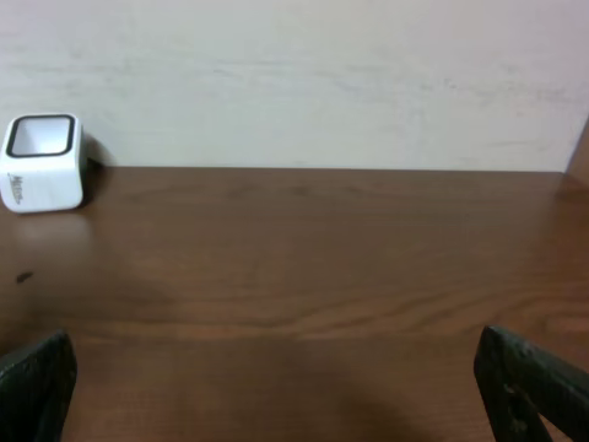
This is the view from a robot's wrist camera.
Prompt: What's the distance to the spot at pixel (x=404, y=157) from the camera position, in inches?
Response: About 24.9 inches from the camera.

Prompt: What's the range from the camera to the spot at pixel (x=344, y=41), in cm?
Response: Approximately 53.7 centimetres.

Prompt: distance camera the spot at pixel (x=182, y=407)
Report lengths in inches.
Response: The depth is 10.2 inches.

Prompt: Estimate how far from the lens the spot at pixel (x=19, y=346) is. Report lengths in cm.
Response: It's 28.8 centimetres away.

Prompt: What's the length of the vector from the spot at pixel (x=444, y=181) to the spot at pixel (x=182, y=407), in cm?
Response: The distance is about 49.9 centimetres.

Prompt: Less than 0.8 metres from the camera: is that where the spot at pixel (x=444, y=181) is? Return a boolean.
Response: true

